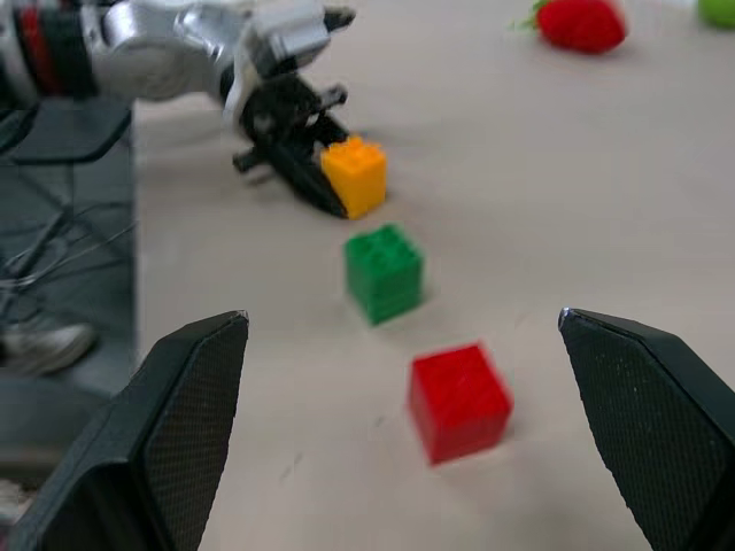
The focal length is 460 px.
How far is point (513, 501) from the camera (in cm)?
16.9
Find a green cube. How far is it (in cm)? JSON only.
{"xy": [384, 270], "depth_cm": 21.6}
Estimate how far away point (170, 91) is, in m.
0.325
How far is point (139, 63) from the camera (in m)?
0.301
